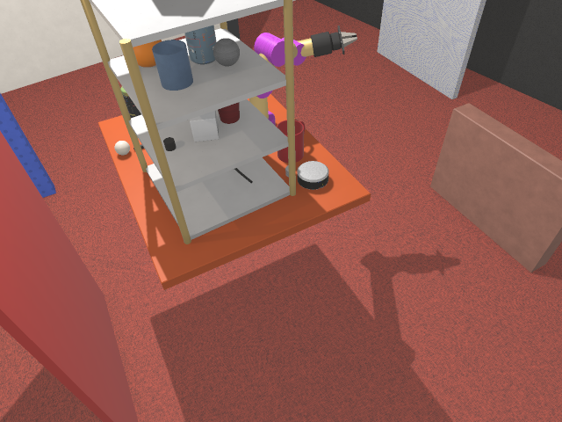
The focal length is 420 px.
The distance from the camera to the can near (313, 175) is 1.1m.
Taking the mug near (173, 64) as the reference, the point at (296, 259) is farther away by 1.2m.
As the crow flies, the block near (205, 127) to the can near (313, 175) is 0.3m.
The mug near (173, 64) and the point at (311, 360) sit about 1.3m from each other.
The 3D distance between the ball near (226, 52) and the point at (535, 235) comes to 1.6m.
In this image, the depth of the block near (205, 127) is roughly 1.0m.
The ball near (226, 52) has a depth from the camera of 0.9m.
